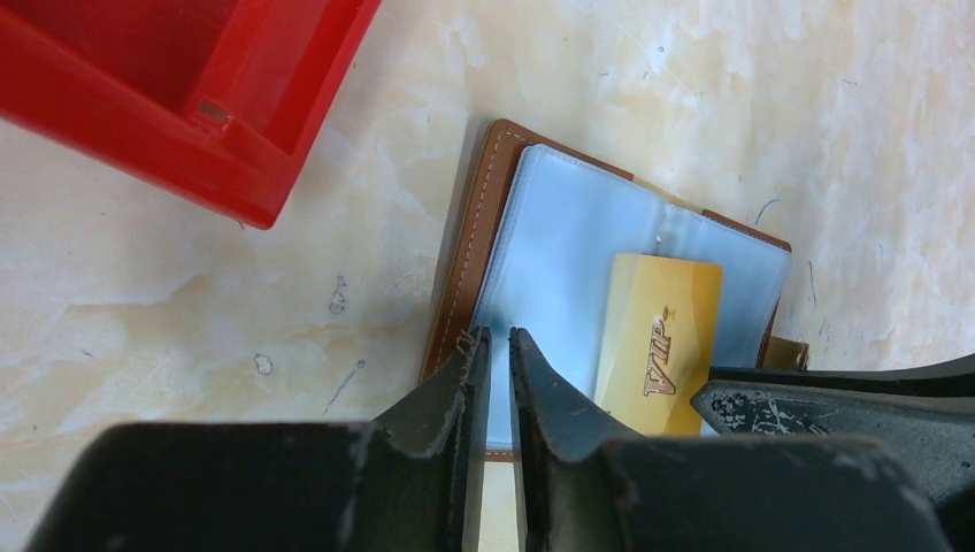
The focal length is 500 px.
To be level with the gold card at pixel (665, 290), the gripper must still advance 0.030 m.
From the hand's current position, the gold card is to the right.
